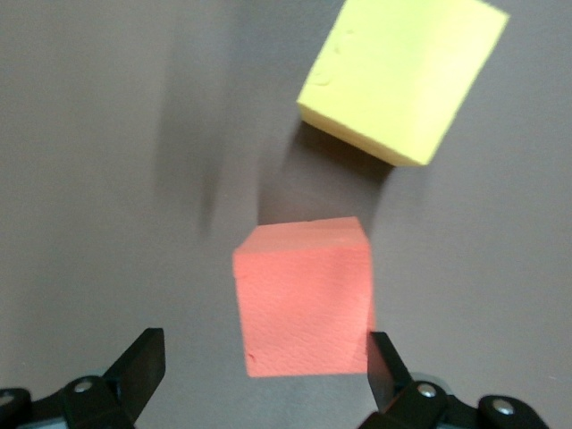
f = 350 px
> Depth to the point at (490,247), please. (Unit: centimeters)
20.1 centimeters
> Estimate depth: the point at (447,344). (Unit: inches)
8.4 inches
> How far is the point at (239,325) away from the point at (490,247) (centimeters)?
16.0 centimeters
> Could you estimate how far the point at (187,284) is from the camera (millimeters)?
221 millimeters
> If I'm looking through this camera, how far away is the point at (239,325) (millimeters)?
222 millimeters
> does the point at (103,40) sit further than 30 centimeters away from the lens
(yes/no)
no
